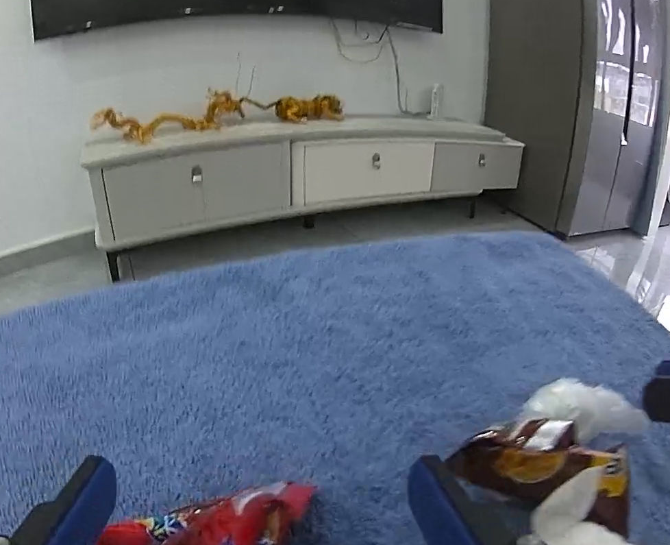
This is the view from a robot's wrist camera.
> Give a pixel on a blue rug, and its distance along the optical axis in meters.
(304,348), 0.249 m
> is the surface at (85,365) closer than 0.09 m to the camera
No.
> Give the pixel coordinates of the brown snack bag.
(537,471)
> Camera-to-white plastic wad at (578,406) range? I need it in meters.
0.181
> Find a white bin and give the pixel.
Not in this picture.
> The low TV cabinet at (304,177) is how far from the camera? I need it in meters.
1.403
